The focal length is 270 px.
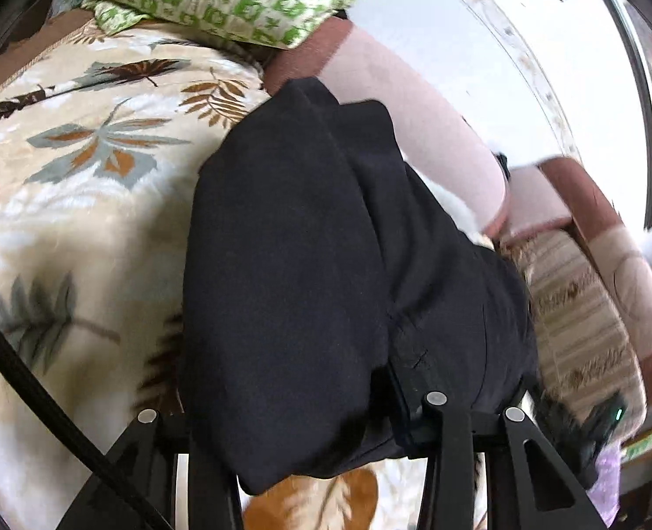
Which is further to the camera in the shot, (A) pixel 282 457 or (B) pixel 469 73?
(B) pixel 469 73

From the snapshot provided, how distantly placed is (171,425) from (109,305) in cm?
10.7

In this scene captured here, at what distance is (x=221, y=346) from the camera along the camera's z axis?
0.235 ft

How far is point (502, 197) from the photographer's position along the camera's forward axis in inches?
27.02

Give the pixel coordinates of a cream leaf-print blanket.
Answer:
(79,195)

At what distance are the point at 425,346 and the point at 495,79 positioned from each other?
932mm

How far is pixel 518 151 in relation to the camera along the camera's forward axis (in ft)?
2.61

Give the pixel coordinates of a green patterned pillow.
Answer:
(227, 6)

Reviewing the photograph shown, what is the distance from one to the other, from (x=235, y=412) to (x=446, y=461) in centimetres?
5.6

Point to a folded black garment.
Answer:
[316, 257]

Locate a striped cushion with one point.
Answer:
(582,318)

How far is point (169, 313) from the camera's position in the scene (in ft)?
0.51

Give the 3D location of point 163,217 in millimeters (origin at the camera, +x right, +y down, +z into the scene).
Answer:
(-123, -37, 176)

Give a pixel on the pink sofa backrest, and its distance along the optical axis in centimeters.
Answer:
[425, 130], 51.7 centimeters

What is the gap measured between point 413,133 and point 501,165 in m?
0.51

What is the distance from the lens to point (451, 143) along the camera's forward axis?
0.55m

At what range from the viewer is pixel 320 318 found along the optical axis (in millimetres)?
92

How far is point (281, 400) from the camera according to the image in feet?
0.23

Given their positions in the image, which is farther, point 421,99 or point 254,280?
point 421,99

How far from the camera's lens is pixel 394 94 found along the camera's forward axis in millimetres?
465

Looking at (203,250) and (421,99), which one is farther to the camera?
(421,99)

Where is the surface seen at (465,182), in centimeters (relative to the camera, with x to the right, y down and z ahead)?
(35.9, -21.8, 61.2)
